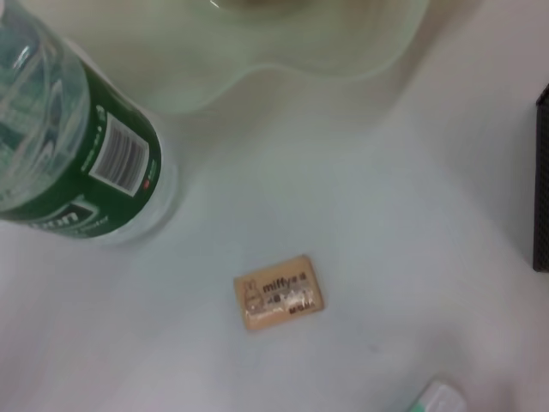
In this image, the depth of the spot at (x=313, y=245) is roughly 8.4 inches.
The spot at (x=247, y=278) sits 8.1 inches from the camera.
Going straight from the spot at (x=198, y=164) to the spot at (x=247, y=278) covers 2.3 inches.
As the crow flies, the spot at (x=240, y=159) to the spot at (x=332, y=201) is 1.8 inches.
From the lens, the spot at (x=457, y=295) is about 8.0 inches away.
